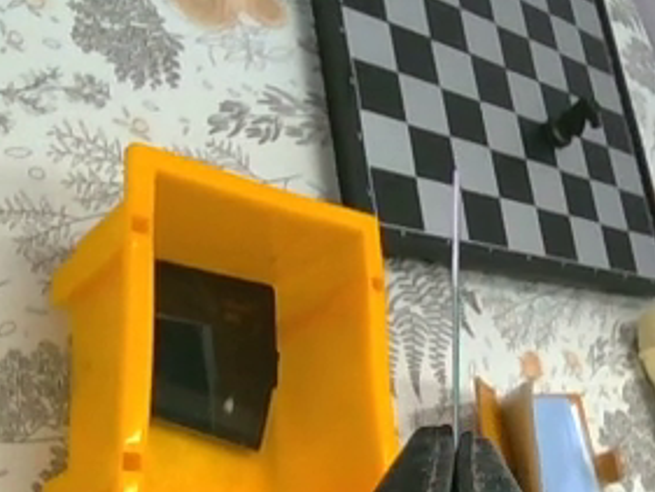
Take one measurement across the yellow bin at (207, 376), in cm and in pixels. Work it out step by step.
Real span ≈ 12.5 cm
Edge pixels: (74, 371), (388, 385)
Apparent span = √((388 - 74)² + (385 - 371)²) = 314 px
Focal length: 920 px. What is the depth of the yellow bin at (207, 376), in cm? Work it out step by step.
Depth = focal length · real span / apparent span = 920 · 12.5 / 314 = 36.6 cm
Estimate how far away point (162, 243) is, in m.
0.400
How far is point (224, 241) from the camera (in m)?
0.404
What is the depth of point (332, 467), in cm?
40.0
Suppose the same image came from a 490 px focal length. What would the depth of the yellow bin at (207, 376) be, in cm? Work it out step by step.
Depth = focal length · real span / apparent span = 490 · 12.5 / 314 = 19.5 cm
